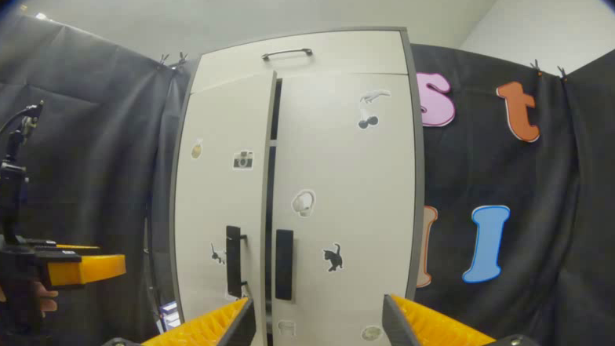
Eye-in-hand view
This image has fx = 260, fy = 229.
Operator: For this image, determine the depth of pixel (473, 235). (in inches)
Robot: 26.4
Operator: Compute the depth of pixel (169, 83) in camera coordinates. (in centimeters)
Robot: 93.8
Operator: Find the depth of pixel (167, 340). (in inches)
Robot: 3.1
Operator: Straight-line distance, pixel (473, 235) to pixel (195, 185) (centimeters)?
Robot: 82.4
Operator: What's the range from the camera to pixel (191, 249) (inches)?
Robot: 18.3
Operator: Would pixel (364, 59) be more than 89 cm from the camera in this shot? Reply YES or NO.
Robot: NO
